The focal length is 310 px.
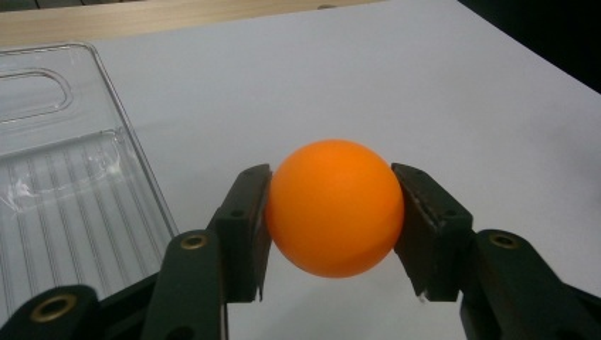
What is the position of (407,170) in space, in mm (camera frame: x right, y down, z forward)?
(29, 0, 84)

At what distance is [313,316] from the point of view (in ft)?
0.61

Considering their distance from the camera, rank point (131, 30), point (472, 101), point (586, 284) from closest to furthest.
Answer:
1. point (586, 284)
2. point (131, 30)
3. point (472, 101)

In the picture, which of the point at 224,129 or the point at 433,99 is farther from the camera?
the point at 433,99

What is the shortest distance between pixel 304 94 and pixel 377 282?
0.617 ft

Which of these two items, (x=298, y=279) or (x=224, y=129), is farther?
(x=224, y=129)

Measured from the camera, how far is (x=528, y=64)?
1.494 feet

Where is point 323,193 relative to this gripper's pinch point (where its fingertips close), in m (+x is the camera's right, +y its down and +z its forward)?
(-0.004, -0.002, -0.043)

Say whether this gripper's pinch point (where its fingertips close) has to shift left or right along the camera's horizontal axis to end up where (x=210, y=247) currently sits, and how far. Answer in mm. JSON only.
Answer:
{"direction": "left", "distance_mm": 27}

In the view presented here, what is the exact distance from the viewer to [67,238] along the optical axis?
18.4cm

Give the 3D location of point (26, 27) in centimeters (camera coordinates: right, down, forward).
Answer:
(-27.6, -14.4, 30.8)

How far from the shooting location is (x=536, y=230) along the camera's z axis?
265mm

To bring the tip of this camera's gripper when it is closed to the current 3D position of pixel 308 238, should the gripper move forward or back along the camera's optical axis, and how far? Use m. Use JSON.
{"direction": "back", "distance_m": 0.043}

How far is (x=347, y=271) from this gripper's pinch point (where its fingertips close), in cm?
4.3

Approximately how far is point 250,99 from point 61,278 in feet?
0.63

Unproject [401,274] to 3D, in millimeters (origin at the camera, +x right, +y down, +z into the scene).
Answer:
(71, 73, 216)

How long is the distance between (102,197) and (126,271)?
2.18 inches

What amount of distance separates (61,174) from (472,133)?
0.37 meters

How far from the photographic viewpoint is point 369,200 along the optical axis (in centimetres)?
7.1

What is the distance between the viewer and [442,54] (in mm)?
418

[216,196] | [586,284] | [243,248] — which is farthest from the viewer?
[586,284]

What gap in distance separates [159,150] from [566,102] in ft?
1.65

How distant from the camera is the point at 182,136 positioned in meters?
0.25

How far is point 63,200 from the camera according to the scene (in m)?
0.20

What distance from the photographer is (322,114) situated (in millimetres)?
297

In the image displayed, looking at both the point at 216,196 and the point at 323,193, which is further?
the point at 216,196

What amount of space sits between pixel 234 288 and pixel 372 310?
155 millimetres
